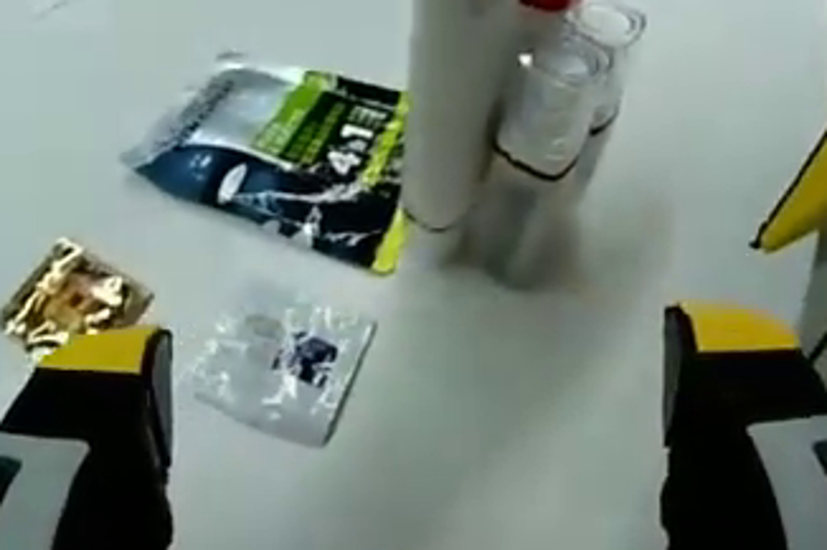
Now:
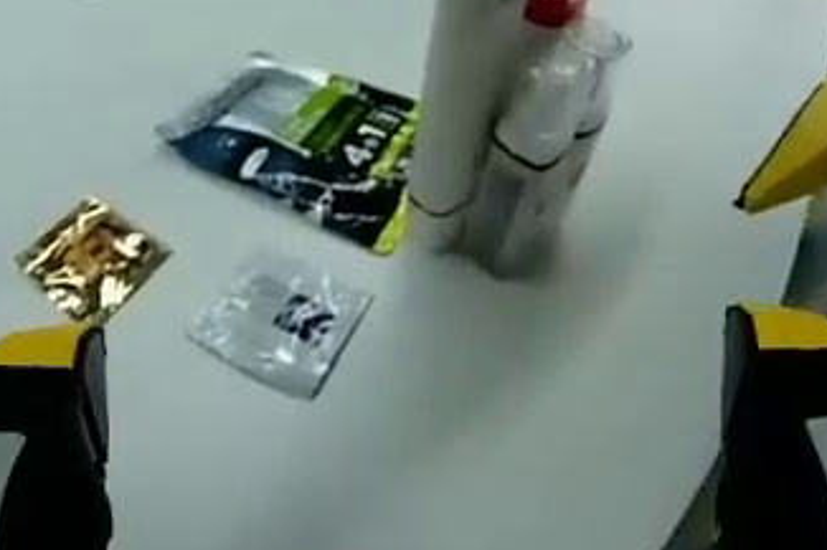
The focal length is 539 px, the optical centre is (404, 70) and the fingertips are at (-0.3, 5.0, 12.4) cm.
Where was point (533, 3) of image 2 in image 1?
out of view
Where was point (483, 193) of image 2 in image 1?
[487, 202]
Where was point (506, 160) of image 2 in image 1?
[511, 171]
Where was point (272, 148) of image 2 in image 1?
[250, 163]
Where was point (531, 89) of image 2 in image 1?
[535, 90]
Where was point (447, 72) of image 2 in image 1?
[437, 73]
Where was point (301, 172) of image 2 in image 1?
[284, 189]
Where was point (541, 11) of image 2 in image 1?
out of view
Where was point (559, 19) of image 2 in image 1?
[559, 0]
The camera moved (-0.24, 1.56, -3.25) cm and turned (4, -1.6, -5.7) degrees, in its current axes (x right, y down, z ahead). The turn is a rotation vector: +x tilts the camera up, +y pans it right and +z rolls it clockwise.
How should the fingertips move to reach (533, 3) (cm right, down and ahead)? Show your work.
Match in image 1: out of view, so can't triangulate
Depth by eye ≈ 22.3 cm
Right of the camera ≈ 5.5 cm
Down from the camera ≈ -2.8 cm
Offset = (right, down, depth) - fingertips = (5.5, -2.8, 22.3) - (-0.3, 5.0, 12.4) = (5.8, -7.8, 9.9) cm
Would closing now pinch that exact spot? no
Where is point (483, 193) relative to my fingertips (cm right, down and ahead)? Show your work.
Match in image 1: (487, 202)
Lens distortion: small
With the camera's turn undone = (487, 202) rotated by (-4, 1.6, 5.7) degrees = (489, 252)
Parallax in y = 252 - 193 = 59 px
Pixels from centre = 252 - 70 = 182 px
Depth = (focal length * move down - pixels from centre * move ahead) / parallax = (539 * 1.56 - 182 * (-3.25)) / 59 = (840.84 - (-591.5)) / 59 = 1432.34 / 59 = 24.3 cm
Right of the camera ≈ 3.6 cm
Down from the camera ≈ 5.7 cm
Offset = (right, down, depth) - fingertips = (3.6, 5.7, 24.3) - (-0.3, 5.0, 12.4) = (3.9, 0.7, 11.9) cm
Would closing now pinch that exact spot? no
